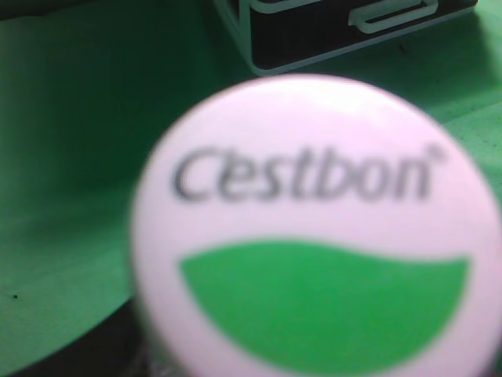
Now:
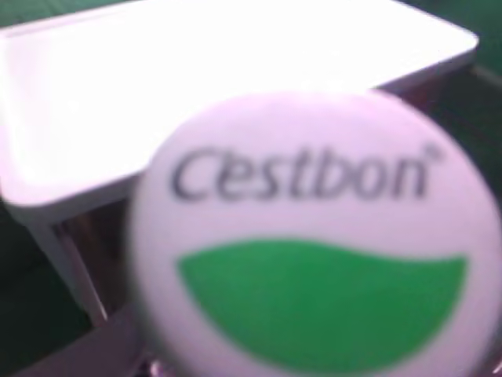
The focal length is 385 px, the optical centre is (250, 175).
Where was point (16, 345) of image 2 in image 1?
[152, 30]
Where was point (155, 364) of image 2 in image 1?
on the gripper
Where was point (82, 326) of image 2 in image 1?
[205, 24]
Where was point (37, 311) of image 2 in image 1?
[166, 11]
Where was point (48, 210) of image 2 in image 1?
out of view
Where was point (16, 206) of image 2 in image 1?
out of view
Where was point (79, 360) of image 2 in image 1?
on the gripper
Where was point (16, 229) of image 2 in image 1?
out of view
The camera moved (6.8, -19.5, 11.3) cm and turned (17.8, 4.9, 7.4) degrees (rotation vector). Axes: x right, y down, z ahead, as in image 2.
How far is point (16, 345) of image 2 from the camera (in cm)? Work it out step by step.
Same point in image 1: (152, 30)
Lens distortion: small
Corrected for the turn = (152, 30) rotated by (-17.8, -4.9, -7.4) degrees = (113, 169)
Parallax in y = 169 - 345 = -176 px
Pixels from centre = 169 - 175 = -6 px
Depth = (focal length × move down - pixels from centre × move ahead) / parallax = (385 × (-19.5) - (-6) × 11.3) / (-176) = (-7507.5 - (-67.8)) / (-176) = -7439.7 / (-176) = 42.3 cm
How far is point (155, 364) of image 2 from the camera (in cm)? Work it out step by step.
Same point in image 1: it moves with the camera, so can't triangulate
Depth ≈ 7.3 cm
